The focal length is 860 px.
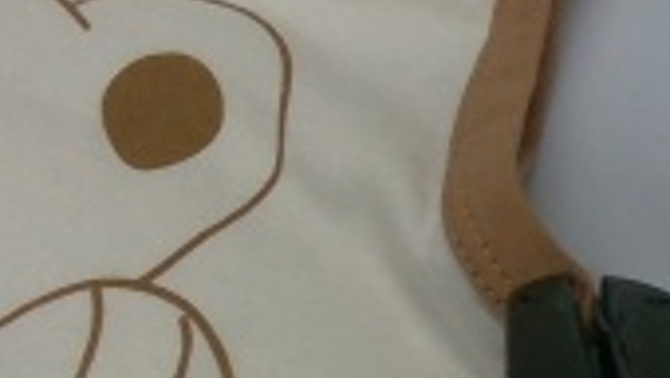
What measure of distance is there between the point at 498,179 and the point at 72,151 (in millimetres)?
75

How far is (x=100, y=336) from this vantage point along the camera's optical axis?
0.130 m

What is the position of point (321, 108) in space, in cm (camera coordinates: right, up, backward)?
(-0.1, 1.3, -14.6)

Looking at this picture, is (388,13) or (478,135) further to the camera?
(388,13)

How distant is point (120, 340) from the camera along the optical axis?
129mm

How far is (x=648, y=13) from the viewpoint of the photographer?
14.2 cm

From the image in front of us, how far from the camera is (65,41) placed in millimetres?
168

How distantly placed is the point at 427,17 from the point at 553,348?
0.271 feet

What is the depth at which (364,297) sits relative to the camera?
0.407 feet

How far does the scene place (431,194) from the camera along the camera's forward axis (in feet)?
0.404

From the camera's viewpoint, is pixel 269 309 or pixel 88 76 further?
pixel 88 76

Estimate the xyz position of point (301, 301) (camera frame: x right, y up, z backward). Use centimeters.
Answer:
(-0.4, -1.6, -12.6)

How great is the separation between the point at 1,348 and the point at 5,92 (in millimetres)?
50

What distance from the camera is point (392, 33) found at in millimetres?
151

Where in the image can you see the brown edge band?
[498,202]

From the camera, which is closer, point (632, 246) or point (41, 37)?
point (632, 246)

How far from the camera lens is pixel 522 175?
120 millimetres
